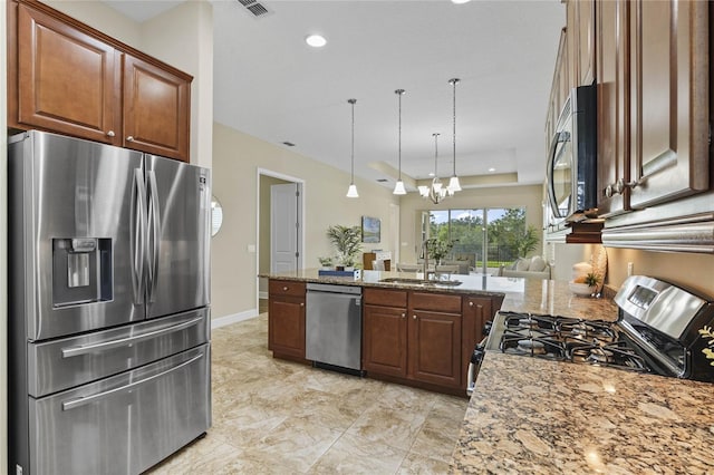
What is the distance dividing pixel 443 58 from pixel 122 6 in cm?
251

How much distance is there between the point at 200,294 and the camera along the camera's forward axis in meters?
2.15

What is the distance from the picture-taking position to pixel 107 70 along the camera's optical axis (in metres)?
1.85

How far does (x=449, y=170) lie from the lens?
8.80 metres

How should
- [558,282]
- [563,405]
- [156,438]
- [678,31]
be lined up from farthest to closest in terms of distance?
[558,282]
[156,438]
[563,405]
[678,31]

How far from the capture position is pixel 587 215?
1234 millimetres

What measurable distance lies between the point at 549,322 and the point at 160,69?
2.45 m

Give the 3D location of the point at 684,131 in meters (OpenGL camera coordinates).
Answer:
(0.46, 0.15, -0.51)

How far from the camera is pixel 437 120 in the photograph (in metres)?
5.02

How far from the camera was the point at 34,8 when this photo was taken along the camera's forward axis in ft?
5.17

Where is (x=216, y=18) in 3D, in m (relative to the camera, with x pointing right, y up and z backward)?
(-1.02, 1.60, -2.65)

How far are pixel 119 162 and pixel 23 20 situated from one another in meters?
0.67

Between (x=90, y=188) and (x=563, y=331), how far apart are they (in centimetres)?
215

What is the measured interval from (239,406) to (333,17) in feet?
9.62

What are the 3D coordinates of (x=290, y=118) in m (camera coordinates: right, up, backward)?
(-0.89, 1.59, -4.85)

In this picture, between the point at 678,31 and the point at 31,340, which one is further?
the point at 31,340

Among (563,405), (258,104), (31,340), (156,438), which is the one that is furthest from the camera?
(258,104)

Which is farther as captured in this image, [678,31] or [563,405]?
[563,405]

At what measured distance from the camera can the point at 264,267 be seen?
741 centimetres

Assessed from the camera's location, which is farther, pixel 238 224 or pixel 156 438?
pixel 238 224

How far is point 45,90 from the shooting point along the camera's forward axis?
162cm

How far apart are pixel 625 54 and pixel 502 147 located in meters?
6.16

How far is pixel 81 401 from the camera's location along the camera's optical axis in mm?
1595
